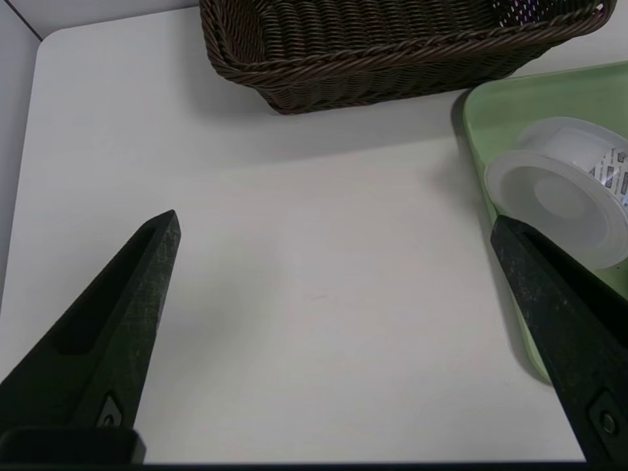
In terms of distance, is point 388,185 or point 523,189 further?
point 388,185

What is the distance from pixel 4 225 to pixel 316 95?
321 mm

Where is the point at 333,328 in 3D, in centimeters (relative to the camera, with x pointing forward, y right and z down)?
(33.3, 1.5, 7.3)

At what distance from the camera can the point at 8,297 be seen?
363 millimetres

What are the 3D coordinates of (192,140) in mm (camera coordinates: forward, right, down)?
(405, -117, -92)

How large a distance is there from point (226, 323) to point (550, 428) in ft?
0.818

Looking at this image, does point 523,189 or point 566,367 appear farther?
point 523,189

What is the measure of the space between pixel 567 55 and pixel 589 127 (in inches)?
7.61

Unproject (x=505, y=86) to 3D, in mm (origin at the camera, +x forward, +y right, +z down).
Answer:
(389, 175, -137)

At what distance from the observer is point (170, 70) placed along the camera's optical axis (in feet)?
1.433

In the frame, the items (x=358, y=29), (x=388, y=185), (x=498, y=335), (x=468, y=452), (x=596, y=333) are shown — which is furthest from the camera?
(x=358, y=29)

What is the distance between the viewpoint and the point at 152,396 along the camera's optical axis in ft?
1.065

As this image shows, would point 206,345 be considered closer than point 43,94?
Yes

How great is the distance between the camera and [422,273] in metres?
0.343

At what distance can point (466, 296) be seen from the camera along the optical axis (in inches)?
13.13

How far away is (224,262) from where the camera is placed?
35.9 cm

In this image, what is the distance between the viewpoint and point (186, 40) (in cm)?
44.9

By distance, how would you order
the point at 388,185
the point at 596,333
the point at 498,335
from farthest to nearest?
the point at 388,185 > the point at 498,335 > the point at 596,333

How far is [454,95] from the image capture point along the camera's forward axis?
0.399m

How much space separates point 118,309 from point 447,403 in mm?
281

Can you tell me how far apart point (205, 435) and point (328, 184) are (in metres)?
0.226

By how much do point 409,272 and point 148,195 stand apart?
9.61 inches

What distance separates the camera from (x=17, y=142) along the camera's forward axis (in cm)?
42.5
